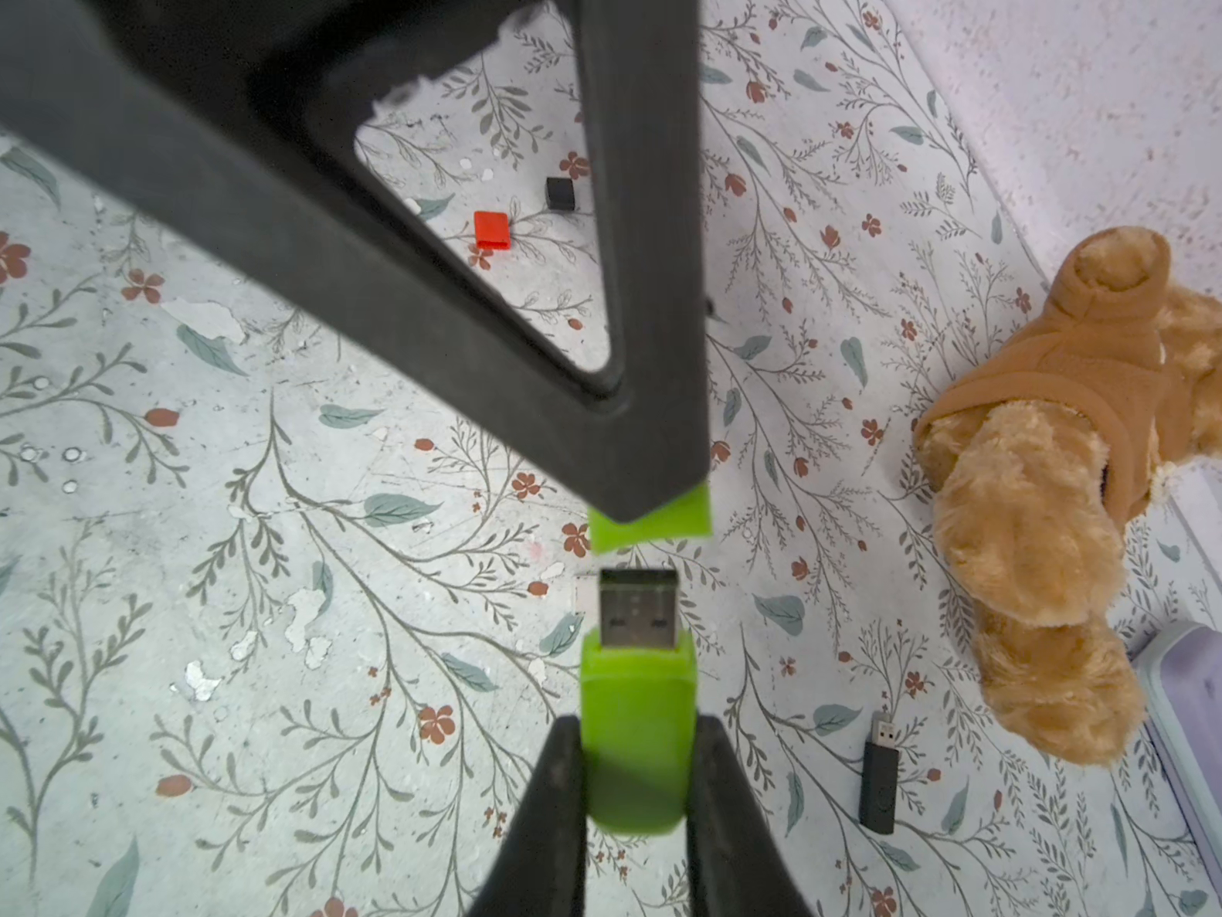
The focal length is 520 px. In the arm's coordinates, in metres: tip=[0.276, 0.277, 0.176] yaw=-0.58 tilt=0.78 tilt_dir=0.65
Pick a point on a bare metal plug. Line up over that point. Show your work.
Bare metal plug: pixel (637, 606)
Where the gripper would land: (639, 749)
Offset right in the picture ≈ -0.007 m
Offset up in the picture ≈ 0.024 m
Picture right, in the arm's axes = (cos(yaw), sin(yaw)) = (cos(-0.58), sin(-0.58)) = (0.836, -0.548)
Picture up, in the arm's axes = (-sin(yaw), cos(yaw)) = (0.548, 0.836)
Move = offset right · picture right + offset up · picture up = -0.007 · (0.836, -0.548) + 0.024 · (0.548, 0.836) = (0.007, 0.024) m
New position = tip + move = (0.276, 0.277) + (0.007, 0.024) = (0.283, 0.301) m
Distance to move = √(0.007² + 0.024²) = 0.025 m
Lined up before the move (within 0.02 m)? 0.025 ≥ 0.02, so no
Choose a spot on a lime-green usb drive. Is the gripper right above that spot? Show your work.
Lime-green usb drive: pixel (637, 737)
Where the gripper would land: (639, 749)
Offset right in the picture ≈ -0.004 m
Offset up in the picture ≈ 0.004 m
Picture right, in the arm's axes = (cos(yaw), sin(yaw)) = (cos(-0.58), sin(-0.58)) = (0.836, -0.548)
Picture up, in the arm's axes = (-sin(yaw), cos(yaw)) = (0.548, 0.836)
Move = offset right · picture right + offset up · picture up = -0.004 · (0.836, -0.548) + 0.004 · (0.548, 0.836) = (-0.001, 0.006) m
New position = tip + move = (0.276, 0.277) + (-0.001, 0.006) = (0.275, 0.283) m
Distance to move = √((-0.001)² + 0.006²) = 0.006 m
Lined up (within 0.02 m)? 0.006 < 0.02, so yes
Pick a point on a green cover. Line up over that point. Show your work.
Green cover: pixel (651, 520)
Where the gripper would land: (639, 749)
Offset right in the picture ≈ -0.010 m, after correcting for the viewing angle (in raw pixels, the point is right of the landing spot)
Offset up in the picture ≈ 0.034 m
Picture right, in the arm's axes = (cos(yaw), sin(yaw)) = (cos(-0.58), sin(-0.58)) = (0.836, -0.548)
Picture up, in the arm's axes = (-sin(yaw), cos(yaw)) = (0.548, 0.836)
Move = offset right · picture right + offset up · picture up = -0.010 · (0.836, -0.548) + 0.034 · (0.548, 0.836) = (0.010, 0.034) m
New position = tip + move = (0.276, 0.277) + (0.010, 0.034) = (0.286, 0.311) m
Distance to move = √(0.010² + 0.034²) = 0.035 m
Lined up before the move (within 0.02 m)? 0.035 ≥ 0.02, so no
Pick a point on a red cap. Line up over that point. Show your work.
Red cap: pixel (491, 229)
Where the gripper would land: (639, 749)
Offset right in the picture ≈ -0.035 m
Offset up in the picture ≈ 0.197 m
Picture right, in the arm's axes = (cos(yaw), sin(yaw)) = (cos(-0.58), sin(-0.58)) = (0.836, -0.548)
Picture up, in the arm's axes = (-sin(yaw), cos(yaw)) = (0.548, 0.836)
Move = offset right · picture right + offset up · picture up = -0.035 · (0.836, -0.548) + 0.197 · (0.548, 0.836) = (0.079, 0.184) m
New position = tip + move = (0.276, 0.277) + (0.079, 0.184) = (0.355, 0.461) m
Distance to move = √(0.079² + 0.184²) = 0.200 m
Lined up before the move (within 0.02 m)? 0.200 ≥ 0.02, so no
